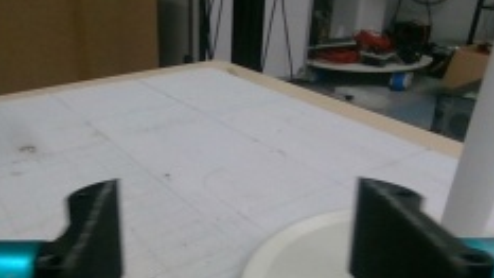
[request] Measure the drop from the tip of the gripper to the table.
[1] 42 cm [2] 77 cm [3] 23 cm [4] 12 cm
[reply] 4
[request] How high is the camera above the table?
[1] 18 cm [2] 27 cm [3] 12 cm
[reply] 1
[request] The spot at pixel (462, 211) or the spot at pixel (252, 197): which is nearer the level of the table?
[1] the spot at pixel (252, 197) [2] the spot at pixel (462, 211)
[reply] 1
